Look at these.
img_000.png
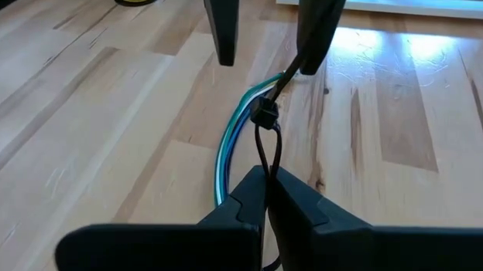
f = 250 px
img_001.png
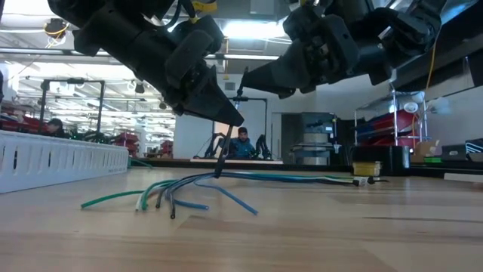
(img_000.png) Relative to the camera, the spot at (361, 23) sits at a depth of 0.329 m.
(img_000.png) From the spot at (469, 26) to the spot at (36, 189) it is 0.505 m.
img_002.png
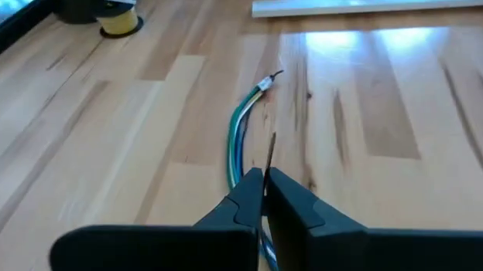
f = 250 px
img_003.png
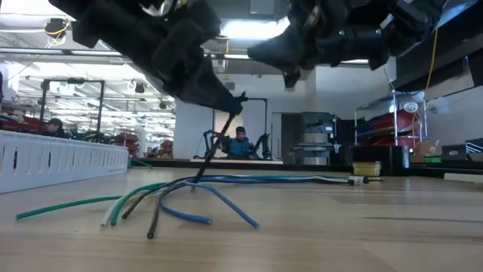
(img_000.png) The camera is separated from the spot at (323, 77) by 0.269 m.
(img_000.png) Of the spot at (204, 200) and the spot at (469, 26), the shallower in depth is the spot at (204, 200).
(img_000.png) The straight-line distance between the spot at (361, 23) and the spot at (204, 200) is 0.307 m.
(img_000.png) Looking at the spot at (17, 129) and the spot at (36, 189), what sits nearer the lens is the spot at (36, 189).
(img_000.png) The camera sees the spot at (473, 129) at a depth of 0.227 m.
